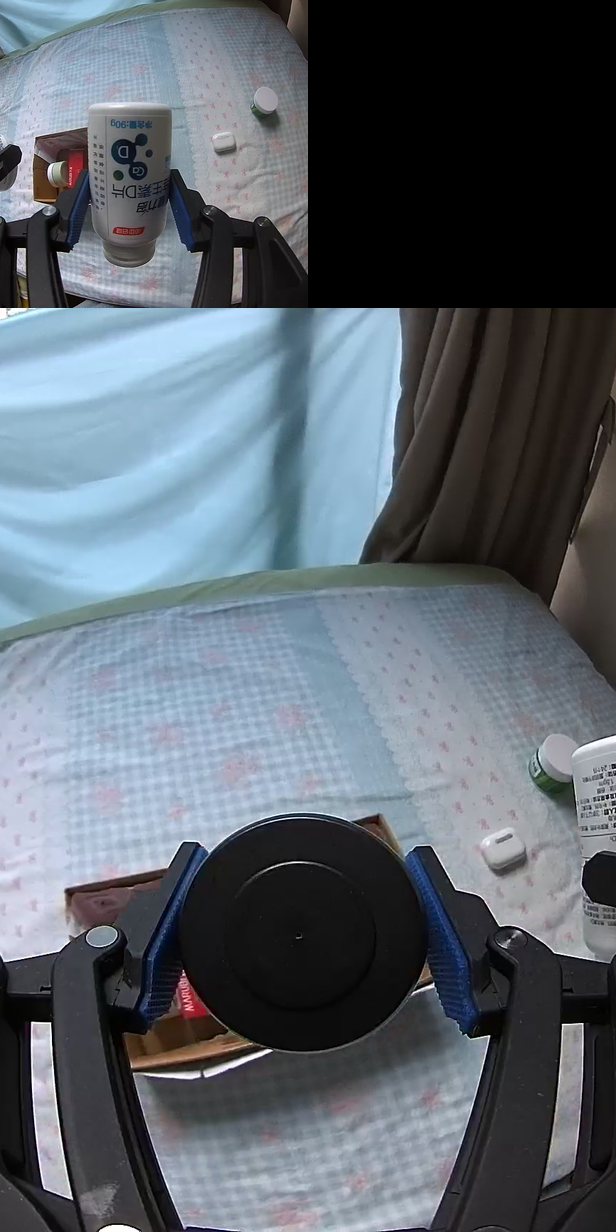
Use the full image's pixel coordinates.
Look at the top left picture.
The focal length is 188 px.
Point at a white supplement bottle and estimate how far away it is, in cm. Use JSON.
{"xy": [128, 172], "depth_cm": 8.5}
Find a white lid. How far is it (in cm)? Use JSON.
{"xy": [263, 103], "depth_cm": 36.8}
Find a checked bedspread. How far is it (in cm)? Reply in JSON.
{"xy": [234, 70], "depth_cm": 46.8}
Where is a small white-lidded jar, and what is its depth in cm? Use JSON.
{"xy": [57, 173], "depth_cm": 44.4}
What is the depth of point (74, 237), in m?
0.068
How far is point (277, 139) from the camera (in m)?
0.370
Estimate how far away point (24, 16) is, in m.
0.863
